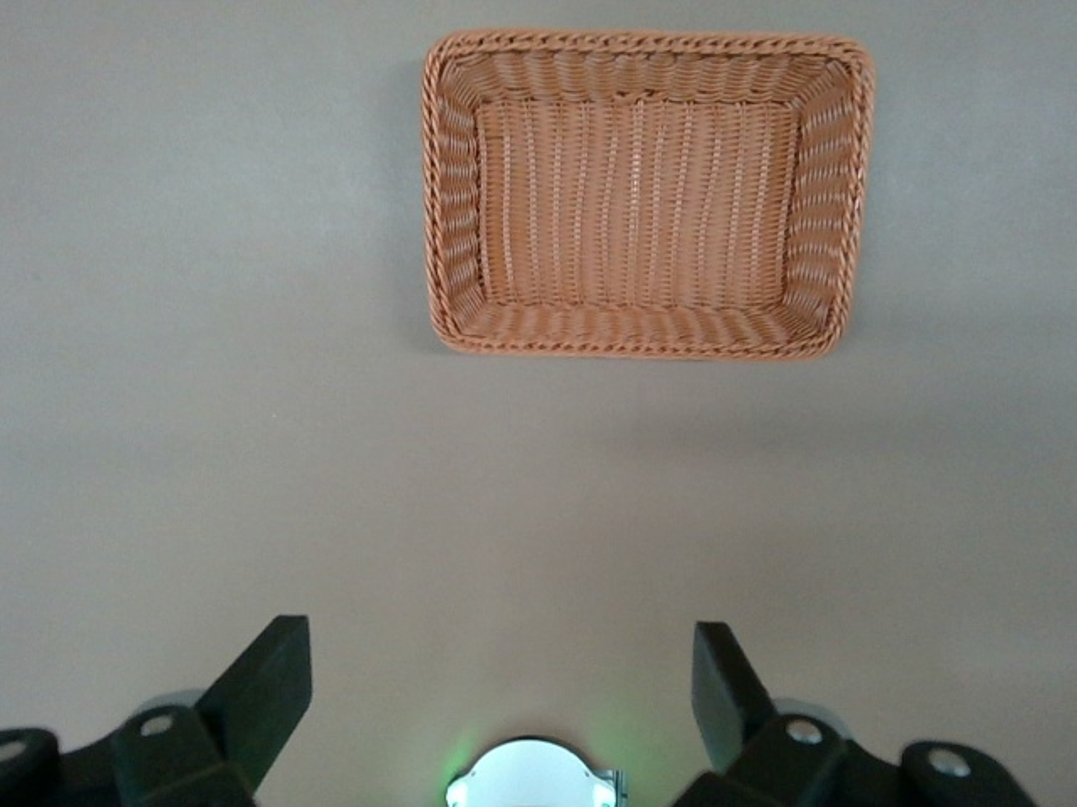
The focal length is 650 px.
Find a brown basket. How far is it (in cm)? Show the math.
Location: (645, 194)
Edge pixels: (426, 191), (862, 197)
Size in pixels = sqrt((862 - 426)^2 + (197 - 191)^2) = 436 px
Actual size ≈ 34.0 cm
Depth = focal length * actual size / size in pixels = 650 * 34.0 / 436 = 50.7 cm
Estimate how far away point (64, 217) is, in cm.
57.8
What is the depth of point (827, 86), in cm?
50.8
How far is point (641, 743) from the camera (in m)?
0.710
